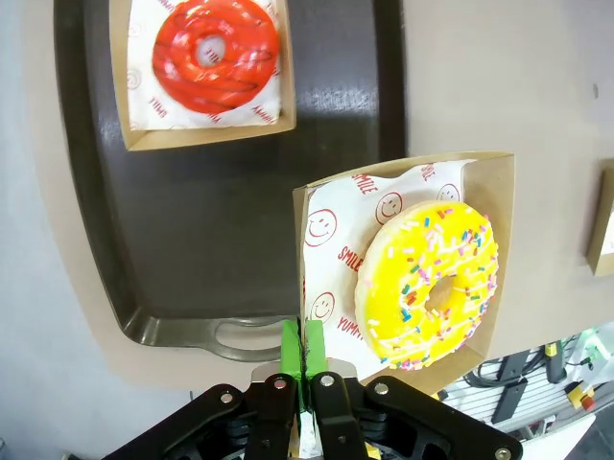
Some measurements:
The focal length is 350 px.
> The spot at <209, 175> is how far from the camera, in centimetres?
28.7cm.
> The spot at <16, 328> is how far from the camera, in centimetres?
141.4cm.
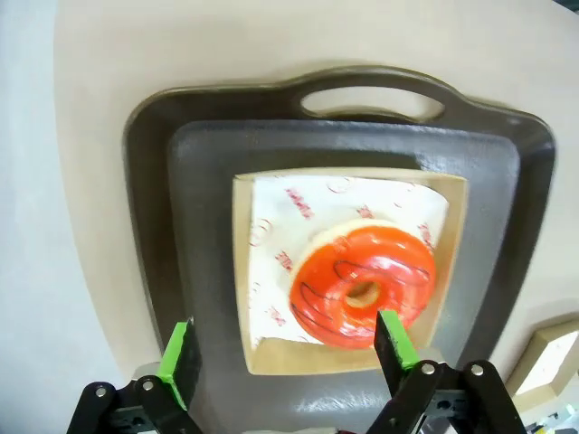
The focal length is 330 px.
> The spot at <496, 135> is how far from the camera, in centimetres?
19.1cm.
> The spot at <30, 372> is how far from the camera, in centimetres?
150.1cm.
